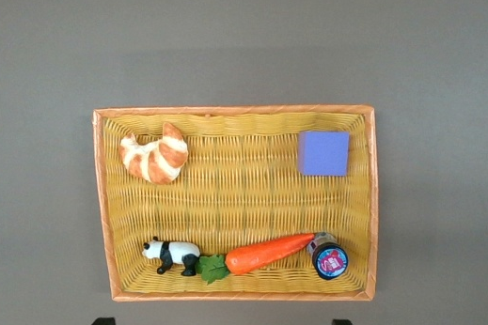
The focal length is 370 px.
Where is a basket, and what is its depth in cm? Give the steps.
Position in the image: (240, 192)
Endpoints: (100, 203), (377, 202)
Span in the image = sqrt((377 - 100)**2 + (203 - 202)**2) = 277 px
Physical span ~ 39.8 cm
Distance = focal length * physical span / span in the image = 370 * 39.8 / 277 = 53.2 cm
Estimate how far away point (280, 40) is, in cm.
55.1
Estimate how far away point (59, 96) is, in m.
0.567
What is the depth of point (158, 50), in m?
0.556
